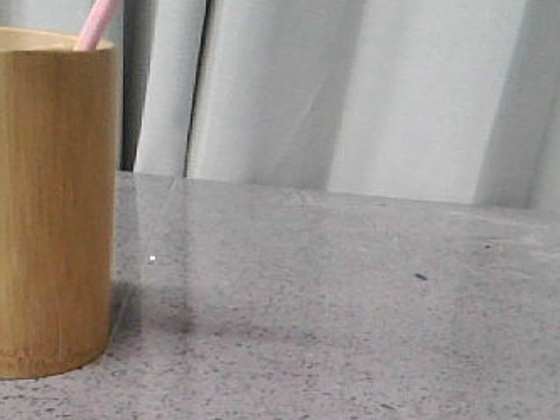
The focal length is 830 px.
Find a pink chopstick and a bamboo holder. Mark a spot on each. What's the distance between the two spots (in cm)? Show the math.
Pink chopstick: pixel (107, 7), depth ~ 30.0 cm
Bamboo holder: pixel (9, 110), depth ~ 29.3 cm
Gap in the image plane ~ 5.1 cm
Depth gap = 30.0 - 29.3 = 0.7 cm
Total distance = sqrt(gap in the image plane**2 + depth gap**2) = sqrt(5.1**2 + 0.7**2) = 5.1 cm
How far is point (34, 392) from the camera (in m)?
0.33
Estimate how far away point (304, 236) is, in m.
0.56
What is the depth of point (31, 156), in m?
0.30
